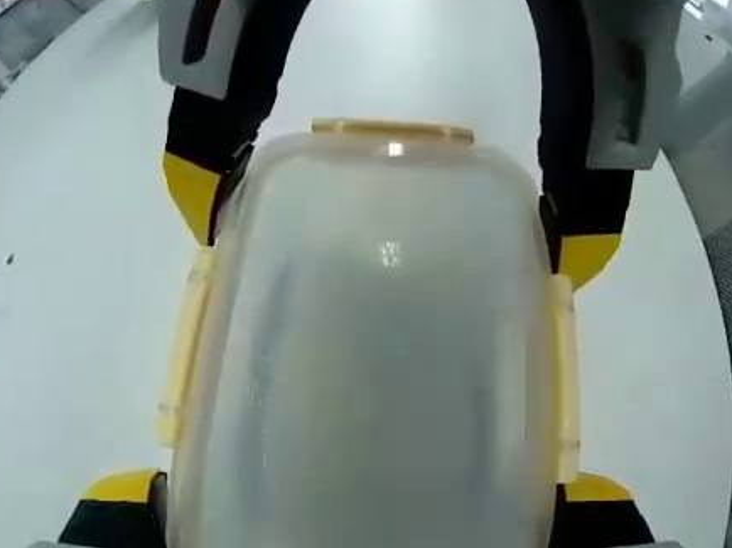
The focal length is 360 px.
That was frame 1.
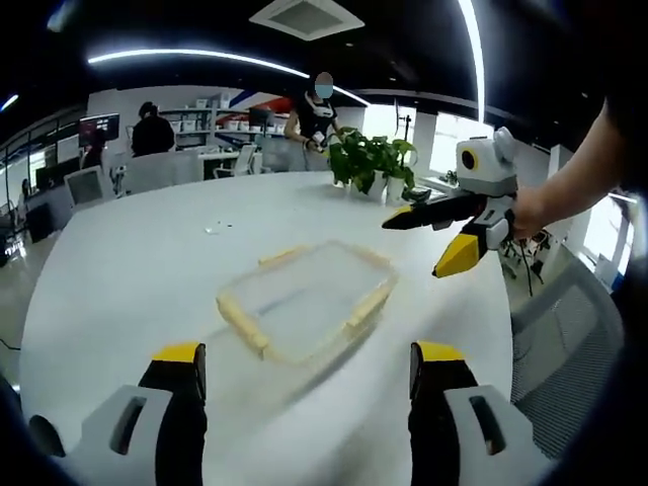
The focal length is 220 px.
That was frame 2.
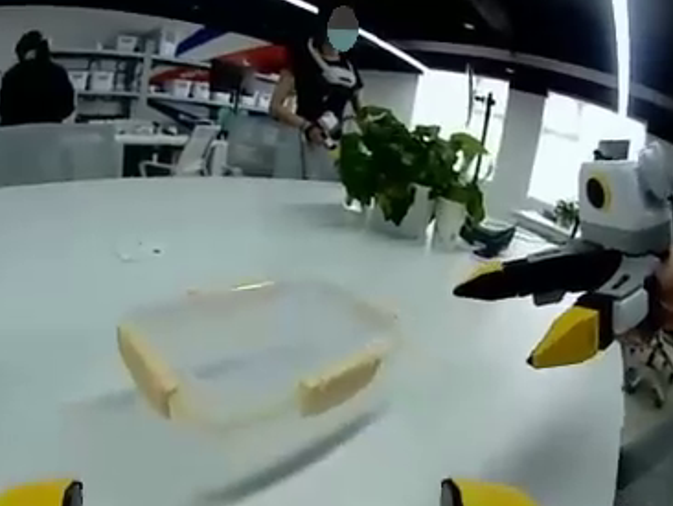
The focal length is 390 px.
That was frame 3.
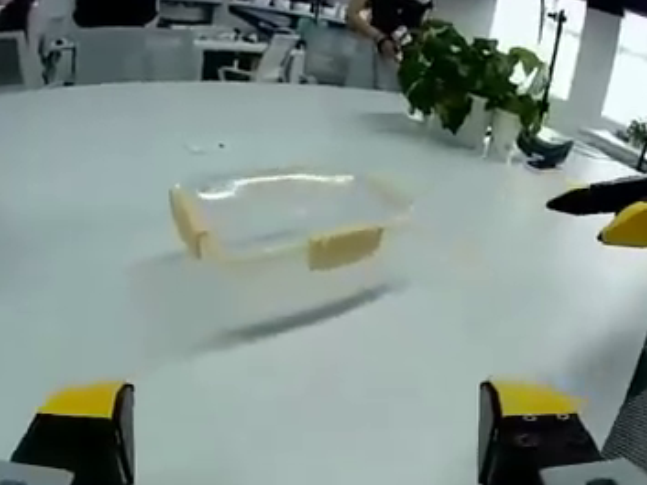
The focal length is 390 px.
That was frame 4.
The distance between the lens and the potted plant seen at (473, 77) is 73.6 cm.
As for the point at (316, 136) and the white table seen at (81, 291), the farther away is the point at (316, 136).
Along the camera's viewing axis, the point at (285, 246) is 23.0 cm out.
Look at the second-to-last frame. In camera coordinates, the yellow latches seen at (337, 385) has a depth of 19.9 cm.
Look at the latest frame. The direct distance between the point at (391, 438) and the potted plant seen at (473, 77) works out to 76.4 cm.
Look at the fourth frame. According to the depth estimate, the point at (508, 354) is 27.4 cm from the camera.
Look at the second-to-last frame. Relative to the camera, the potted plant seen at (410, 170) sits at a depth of 80.3 cm.
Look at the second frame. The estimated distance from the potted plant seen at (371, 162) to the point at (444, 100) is 549.8 cm.
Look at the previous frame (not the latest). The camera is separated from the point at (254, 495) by 18.2 cm.
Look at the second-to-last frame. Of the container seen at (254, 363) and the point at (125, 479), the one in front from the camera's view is the point at (125, 479).
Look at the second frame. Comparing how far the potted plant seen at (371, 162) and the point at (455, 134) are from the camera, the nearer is the potted plant seen at (371, 162).
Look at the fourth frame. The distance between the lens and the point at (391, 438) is 20.0 cm.
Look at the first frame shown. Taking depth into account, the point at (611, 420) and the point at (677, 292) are 11.2 cm apart.
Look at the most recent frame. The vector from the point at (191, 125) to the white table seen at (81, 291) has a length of 47.1 cm.
